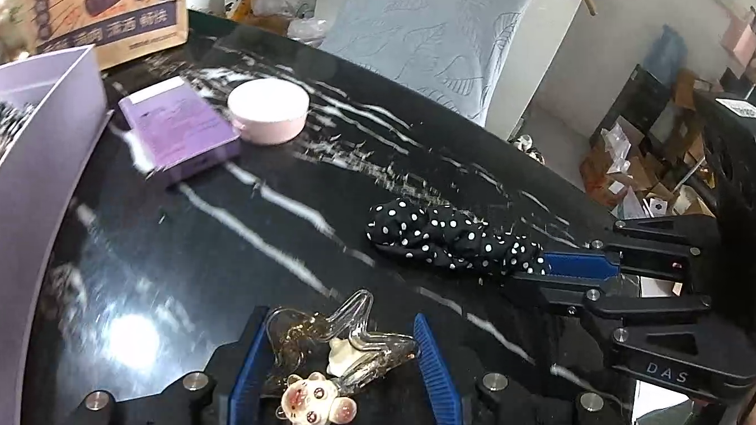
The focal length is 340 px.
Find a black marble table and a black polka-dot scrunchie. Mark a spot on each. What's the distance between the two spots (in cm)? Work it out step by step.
Black marble table: at (174, 251), depth ≈ 14.9 cm
Black polka-dot scrunchie: at (442, 234), depth ≈ 15.7 cm
Offset across the image ≈ 12.7 cm
Depth offset = 15.7 - 14.9 = 0.8 cm
Straight-line distance = √(offset across the image² + depth offset²) = √(12.7² + 0.8²) = 12.7 cm
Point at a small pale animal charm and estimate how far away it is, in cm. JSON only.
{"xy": [316, 397], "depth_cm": 9.2}
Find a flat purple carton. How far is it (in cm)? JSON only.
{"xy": [182, 127], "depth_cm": 17.9}
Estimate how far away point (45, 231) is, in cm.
12.6
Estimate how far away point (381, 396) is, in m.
0.127
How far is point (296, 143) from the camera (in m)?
0.210
